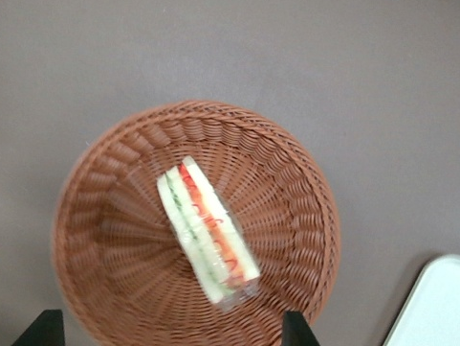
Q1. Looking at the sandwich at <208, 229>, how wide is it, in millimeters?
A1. 51 mm

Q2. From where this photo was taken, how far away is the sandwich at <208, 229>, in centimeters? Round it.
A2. 33 cm

